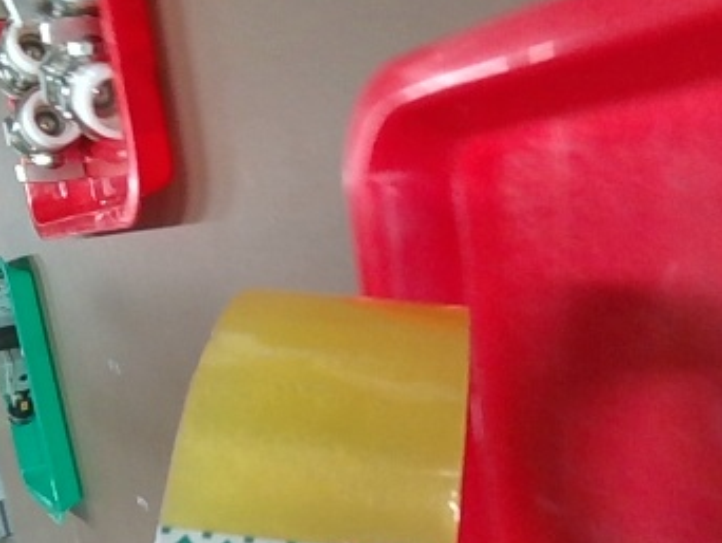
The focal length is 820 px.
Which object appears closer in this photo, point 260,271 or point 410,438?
point 410,438

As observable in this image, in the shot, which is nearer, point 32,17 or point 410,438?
point 410,438

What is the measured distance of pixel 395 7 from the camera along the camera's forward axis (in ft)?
0.973

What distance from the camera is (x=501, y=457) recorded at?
11.01 inches

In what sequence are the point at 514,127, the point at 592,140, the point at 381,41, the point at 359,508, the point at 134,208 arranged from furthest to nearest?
the point at 134,208
the point at 381,41
the point at 514,127
the point at 592,140
the point at 359,508

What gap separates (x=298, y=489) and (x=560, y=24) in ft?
0.419

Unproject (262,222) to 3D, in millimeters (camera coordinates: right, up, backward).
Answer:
(-49, 23, -414)

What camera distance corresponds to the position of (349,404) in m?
0.137

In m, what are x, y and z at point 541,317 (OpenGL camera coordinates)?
(0.056, -0.015, -0.254)

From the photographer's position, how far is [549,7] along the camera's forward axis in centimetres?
19.9

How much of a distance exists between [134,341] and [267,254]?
10.85 inches

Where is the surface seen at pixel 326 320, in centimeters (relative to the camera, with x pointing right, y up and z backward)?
(-0.7, -1.0, -15.6)

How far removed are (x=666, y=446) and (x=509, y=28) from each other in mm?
118

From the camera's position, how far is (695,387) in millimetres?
209

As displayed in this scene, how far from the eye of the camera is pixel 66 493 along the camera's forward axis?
0.952 metres

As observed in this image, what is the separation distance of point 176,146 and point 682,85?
0.352 m

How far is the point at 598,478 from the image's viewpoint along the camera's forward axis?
24.2 centimetres

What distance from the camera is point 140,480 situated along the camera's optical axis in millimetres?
709

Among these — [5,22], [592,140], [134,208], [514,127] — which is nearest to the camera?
[592,140]

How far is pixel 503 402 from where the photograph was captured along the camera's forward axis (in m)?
0.274

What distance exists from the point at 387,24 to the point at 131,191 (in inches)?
9.25

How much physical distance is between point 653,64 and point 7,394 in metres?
1.042

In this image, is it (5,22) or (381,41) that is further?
(5,22)
